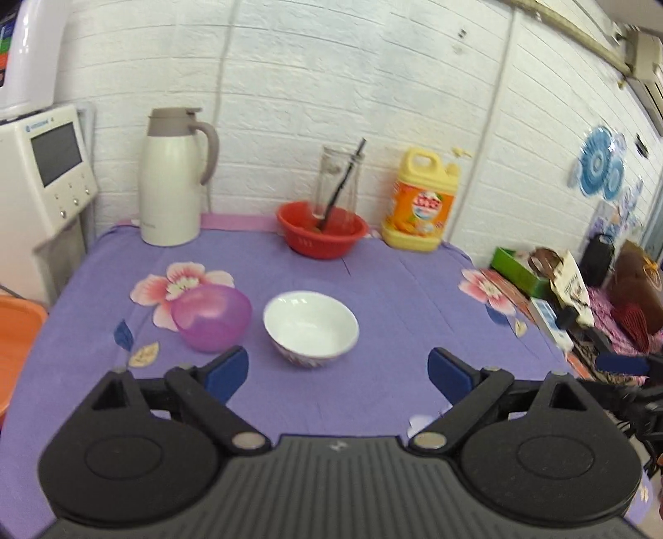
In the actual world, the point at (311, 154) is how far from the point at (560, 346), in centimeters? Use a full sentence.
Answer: The actual distance between the point at (311, 154) and the point at (560, 346) is close to 73.9 cm.
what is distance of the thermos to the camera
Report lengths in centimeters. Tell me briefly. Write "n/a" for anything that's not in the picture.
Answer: The thermos sits 45.6 cm from the camera.
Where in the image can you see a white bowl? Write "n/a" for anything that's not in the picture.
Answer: (310, 327)
